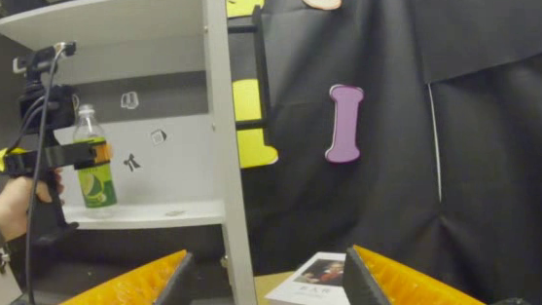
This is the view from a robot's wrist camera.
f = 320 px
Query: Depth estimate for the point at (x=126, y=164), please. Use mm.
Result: 735
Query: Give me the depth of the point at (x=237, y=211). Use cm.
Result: 23.4
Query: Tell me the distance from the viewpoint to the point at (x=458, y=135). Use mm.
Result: 909
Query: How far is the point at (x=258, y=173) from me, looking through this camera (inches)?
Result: 38.9
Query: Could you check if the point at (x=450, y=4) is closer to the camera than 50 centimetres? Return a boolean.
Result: False
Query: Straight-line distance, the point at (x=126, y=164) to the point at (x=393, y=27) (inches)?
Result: 40.2
